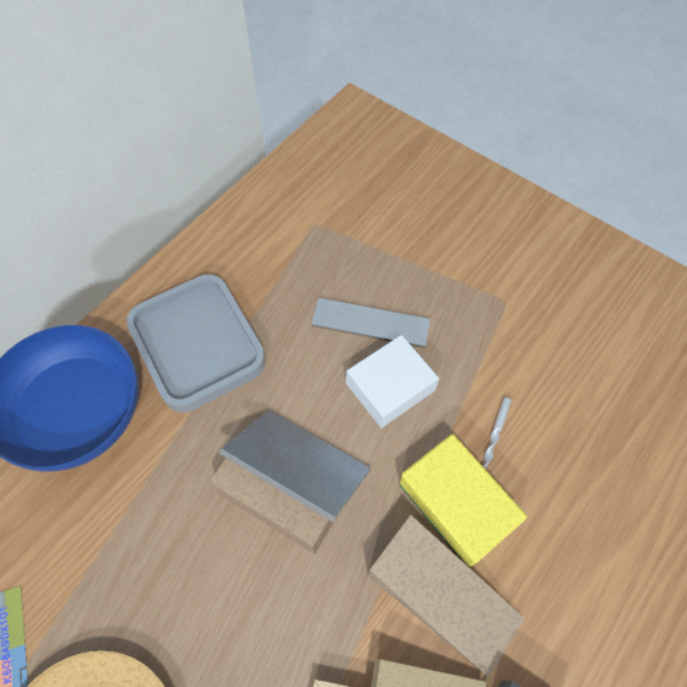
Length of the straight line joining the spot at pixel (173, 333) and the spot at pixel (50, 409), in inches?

5.7

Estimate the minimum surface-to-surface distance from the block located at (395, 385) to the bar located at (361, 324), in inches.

0.2

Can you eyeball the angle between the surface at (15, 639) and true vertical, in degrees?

90

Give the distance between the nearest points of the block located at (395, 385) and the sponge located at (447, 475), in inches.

2.1

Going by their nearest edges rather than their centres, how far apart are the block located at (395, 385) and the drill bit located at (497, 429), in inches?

2.7

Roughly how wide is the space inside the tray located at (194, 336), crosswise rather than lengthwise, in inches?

3.9

